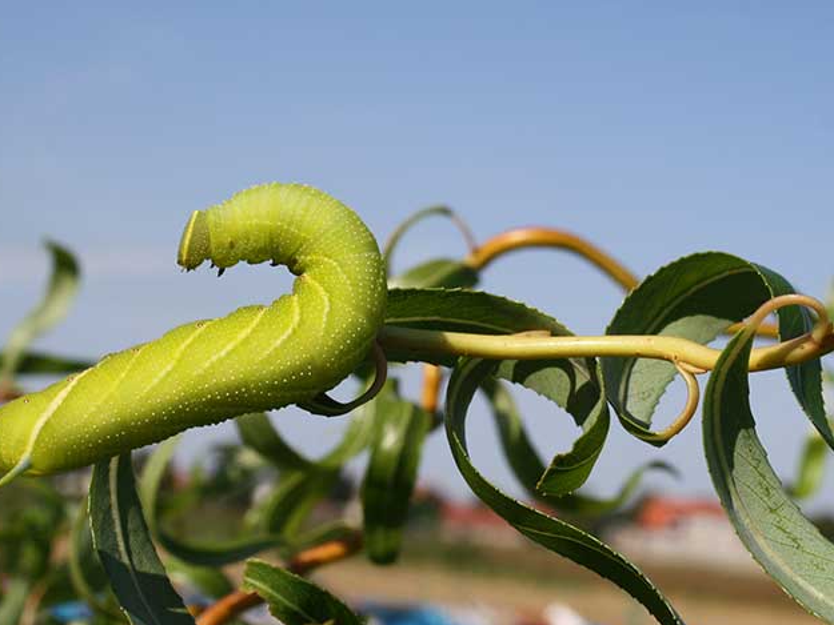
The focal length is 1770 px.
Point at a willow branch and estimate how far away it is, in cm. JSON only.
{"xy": [553, 243], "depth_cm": 28.1}
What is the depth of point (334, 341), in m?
0.187
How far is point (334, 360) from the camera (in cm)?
18.7
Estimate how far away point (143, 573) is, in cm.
21.1
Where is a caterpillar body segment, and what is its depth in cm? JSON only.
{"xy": [210, 348], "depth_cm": 18.9}
